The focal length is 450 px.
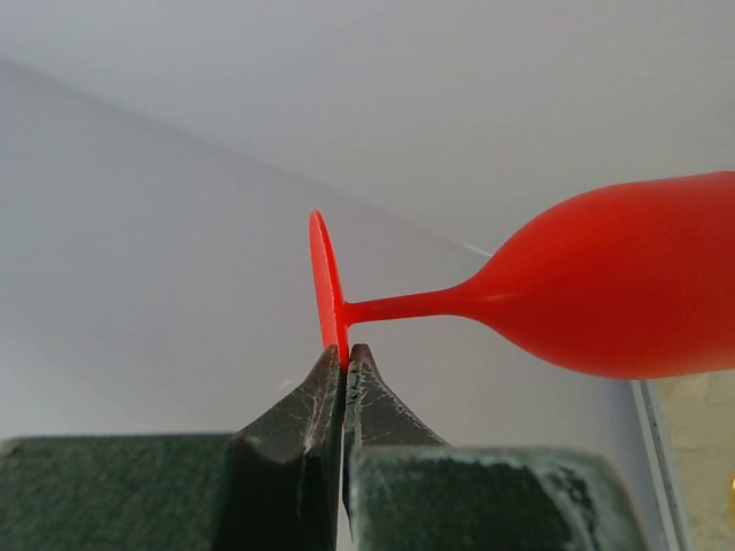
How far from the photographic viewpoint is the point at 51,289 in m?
0.31

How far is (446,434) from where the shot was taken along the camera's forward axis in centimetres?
41.0

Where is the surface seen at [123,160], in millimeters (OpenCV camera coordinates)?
(-212, -101, 375)

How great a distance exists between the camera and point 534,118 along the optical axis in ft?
1.25

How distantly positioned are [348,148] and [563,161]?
20.1 cm

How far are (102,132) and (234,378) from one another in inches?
9.44

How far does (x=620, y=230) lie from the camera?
134 millimetres

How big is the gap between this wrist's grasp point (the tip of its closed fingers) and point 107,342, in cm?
24.4

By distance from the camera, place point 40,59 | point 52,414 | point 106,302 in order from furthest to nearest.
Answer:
point 40,59 → point 106,302 → point 52,414

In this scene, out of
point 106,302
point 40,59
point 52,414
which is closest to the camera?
point 52,414

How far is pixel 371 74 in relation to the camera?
35.4cm

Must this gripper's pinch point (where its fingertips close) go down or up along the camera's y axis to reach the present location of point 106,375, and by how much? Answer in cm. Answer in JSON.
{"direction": "down", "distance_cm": 4.1}

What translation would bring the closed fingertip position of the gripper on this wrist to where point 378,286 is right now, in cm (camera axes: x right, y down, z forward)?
(1.3, -1.8, 29.6)

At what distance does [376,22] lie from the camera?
32.0 centimetres

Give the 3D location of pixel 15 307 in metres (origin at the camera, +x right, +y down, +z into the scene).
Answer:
(-0.243, 0.019, 0.299)

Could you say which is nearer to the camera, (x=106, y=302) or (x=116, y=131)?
(x=106, y=302)

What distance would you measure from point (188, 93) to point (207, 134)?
43 mm

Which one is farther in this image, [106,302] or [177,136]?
[177,136]

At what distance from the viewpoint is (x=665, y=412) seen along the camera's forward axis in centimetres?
46.7

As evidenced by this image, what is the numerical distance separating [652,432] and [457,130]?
0.39 m

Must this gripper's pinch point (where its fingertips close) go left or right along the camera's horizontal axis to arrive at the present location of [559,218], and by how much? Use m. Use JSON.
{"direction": "right", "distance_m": 0.069}

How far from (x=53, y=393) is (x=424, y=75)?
1.144 ft

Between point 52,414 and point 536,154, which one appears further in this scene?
point 536,154

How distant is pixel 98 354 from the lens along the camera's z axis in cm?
30.7

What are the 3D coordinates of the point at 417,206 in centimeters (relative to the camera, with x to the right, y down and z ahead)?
(4.7, -7.8, 47.8)

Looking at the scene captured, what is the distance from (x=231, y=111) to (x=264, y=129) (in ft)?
0.10

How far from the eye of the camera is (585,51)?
327 mm
